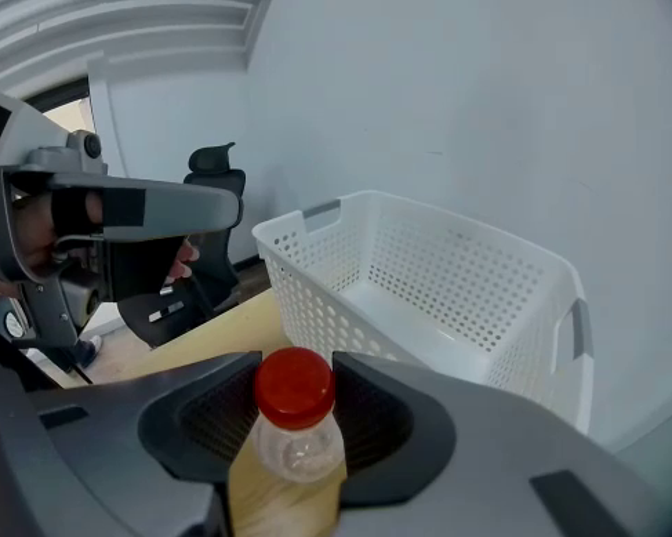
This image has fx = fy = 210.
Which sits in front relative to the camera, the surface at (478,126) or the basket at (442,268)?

basket at (442,268)

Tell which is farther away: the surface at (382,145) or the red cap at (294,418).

surface at (382,145)

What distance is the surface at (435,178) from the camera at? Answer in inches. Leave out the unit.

24.2

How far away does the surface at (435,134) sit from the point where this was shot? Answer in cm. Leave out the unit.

54.7

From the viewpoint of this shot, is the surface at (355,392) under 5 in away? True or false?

true

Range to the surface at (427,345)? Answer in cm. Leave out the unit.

37.8

